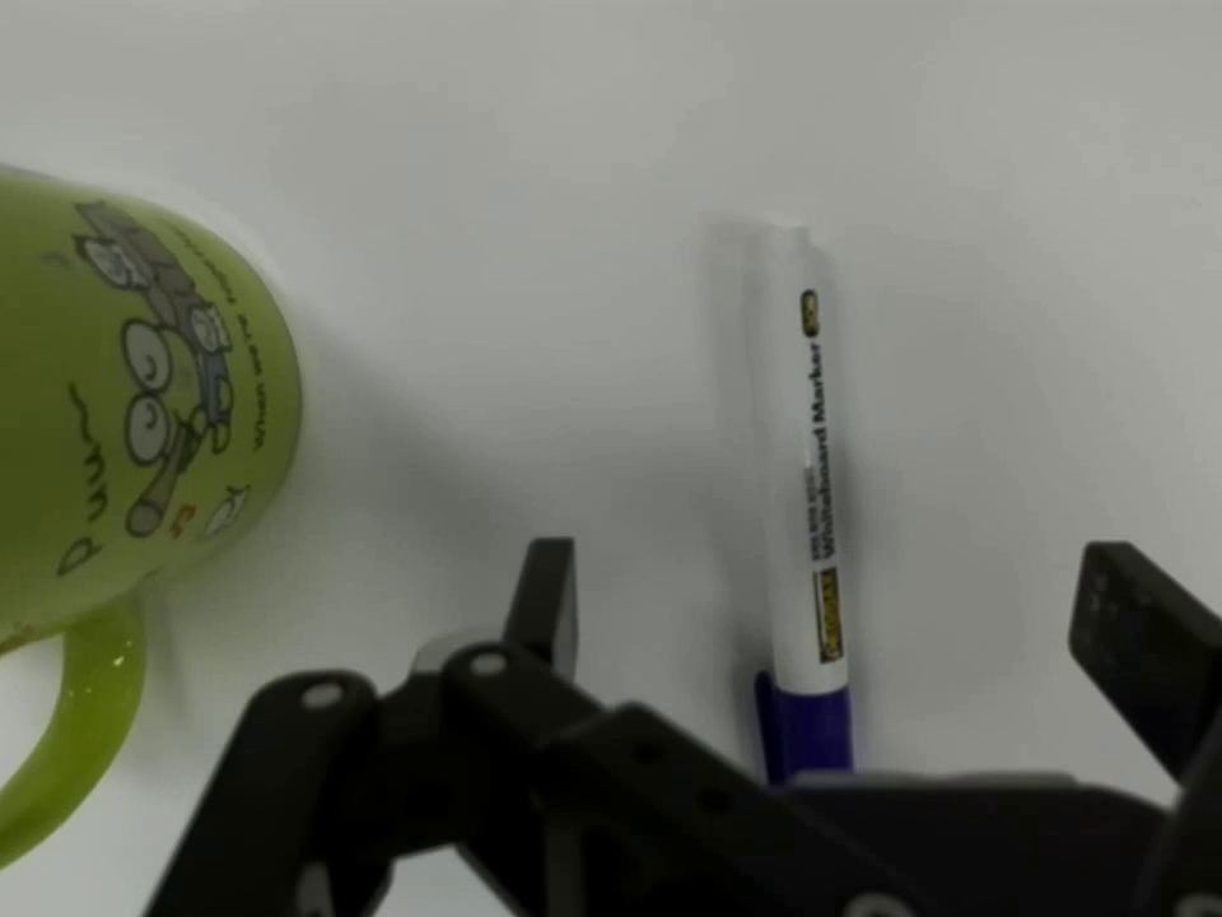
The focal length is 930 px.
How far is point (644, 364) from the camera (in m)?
0.199
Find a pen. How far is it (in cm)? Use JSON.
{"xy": [807, 483], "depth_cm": 18.8}
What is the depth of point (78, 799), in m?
0.173
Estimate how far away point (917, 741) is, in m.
0.209
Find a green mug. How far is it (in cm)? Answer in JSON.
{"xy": [79, 383], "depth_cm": 13.0}
